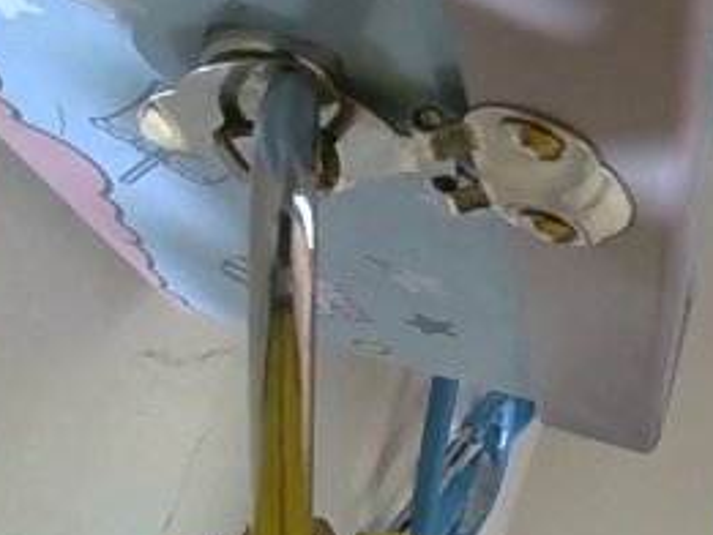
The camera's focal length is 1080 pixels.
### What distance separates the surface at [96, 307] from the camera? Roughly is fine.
About 0.16m.

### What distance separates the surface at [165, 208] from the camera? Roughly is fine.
About 0.12m.

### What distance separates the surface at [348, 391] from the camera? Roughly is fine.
About 0.29m.

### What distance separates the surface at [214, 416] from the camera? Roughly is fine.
About 0.22m.

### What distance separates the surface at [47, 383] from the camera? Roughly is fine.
About 0.16m.

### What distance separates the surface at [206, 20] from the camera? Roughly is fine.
About 0.08m.

